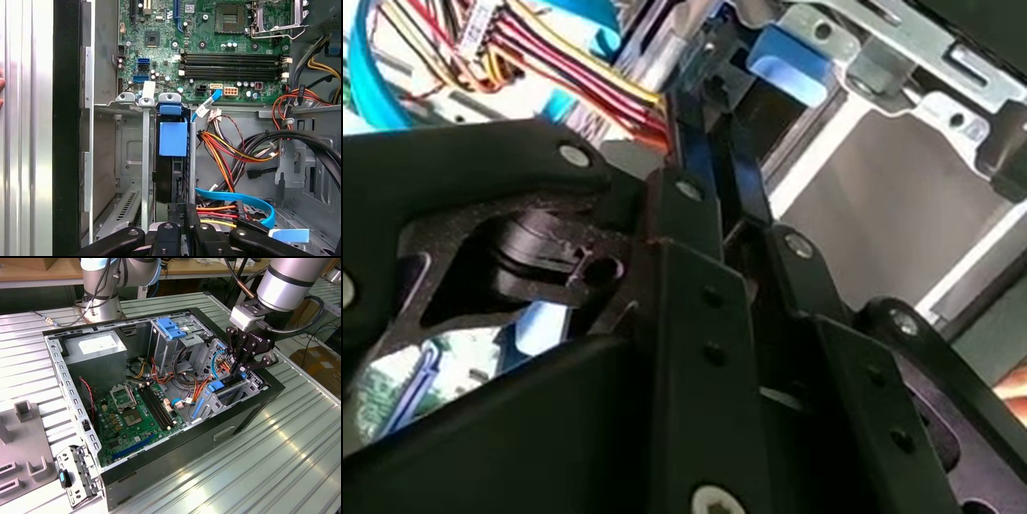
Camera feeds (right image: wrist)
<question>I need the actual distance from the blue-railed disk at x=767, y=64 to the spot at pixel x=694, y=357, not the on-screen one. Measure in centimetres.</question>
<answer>8.0</answer>
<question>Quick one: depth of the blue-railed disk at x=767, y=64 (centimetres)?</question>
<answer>14.6</answer>
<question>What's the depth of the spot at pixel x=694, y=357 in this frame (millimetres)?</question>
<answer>84</answer>
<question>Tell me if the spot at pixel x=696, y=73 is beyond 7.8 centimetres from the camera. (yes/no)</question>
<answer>yes</answer>
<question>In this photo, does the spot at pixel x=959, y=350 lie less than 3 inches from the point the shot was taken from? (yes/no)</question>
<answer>no</answer>
